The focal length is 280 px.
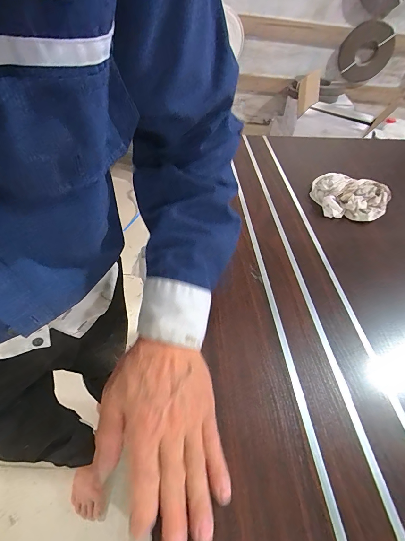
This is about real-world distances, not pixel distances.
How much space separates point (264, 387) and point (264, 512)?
0.102 metres

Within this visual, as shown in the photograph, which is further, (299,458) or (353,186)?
(353,186)

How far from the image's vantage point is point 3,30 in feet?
0.441

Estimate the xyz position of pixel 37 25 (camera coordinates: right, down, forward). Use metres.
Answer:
(-0.080, -0.118, 0.137)

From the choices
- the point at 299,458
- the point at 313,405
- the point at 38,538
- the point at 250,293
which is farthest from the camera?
the point at 38,538

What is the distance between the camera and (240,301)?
0.367 m

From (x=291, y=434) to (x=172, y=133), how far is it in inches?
11.83

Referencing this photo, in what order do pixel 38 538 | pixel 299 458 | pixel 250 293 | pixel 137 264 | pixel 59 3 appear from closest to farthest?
1. pixel 59 3
2. pixel 299 458
3. pixel 250 293
4. pixel 137 264
5. pixel 38 538

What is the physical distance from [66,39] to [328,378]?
0.354 meters

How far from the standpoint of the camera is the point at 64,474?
92.1 cm

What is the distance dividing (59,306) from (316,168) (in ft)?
1.862

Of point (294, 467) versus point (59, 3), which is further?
point (294, 467)

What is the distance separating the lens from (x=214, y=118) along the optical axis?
256mm

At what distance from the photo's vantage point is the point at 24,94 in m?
0.149

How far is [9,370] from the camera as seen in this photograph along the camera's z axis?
1.458 feet

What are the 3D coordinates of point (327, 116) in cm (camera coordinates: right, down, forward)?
(73.0, -89.9, 165.9)

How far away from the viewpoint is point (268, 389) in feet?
0.981

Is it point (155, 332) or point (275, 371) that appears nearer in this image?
point (155, 332)

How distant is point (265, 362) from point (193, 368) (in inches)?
3.77

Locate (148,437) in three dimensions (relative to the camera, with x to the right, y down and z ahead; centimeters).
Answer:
(-4.3, 13.2, 22.5)

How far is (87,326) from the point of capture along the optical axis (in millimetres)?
424

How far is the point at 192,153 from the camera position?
0.864 feet
